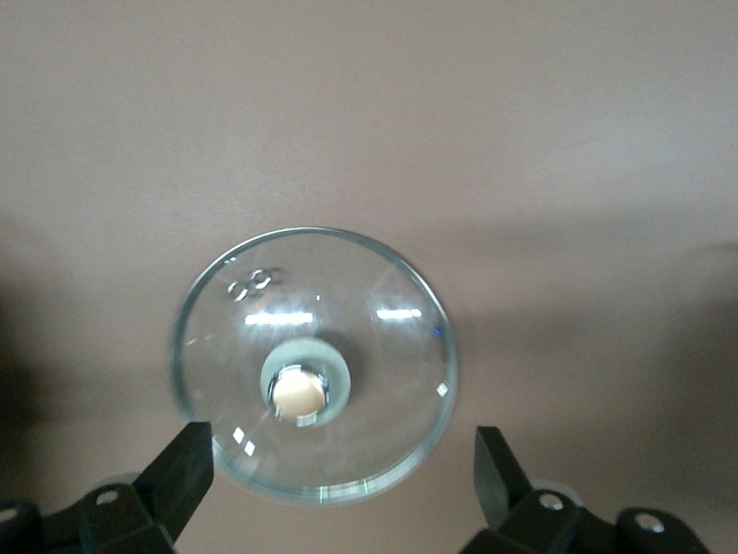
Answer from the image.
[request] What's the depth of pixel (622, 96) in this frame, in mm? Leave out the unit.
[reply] 349
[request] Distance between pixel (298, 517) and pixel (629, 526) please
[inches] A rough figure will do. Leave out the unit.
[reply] 14
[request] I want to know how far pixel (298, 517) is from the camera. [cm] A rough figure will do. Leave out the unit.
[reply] 40
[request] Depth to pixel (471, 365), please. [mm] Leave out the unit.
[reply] 380
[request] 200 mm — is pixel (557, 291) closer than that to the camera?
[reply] No.
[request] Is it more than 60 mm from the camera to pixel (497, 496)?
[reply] Yes.
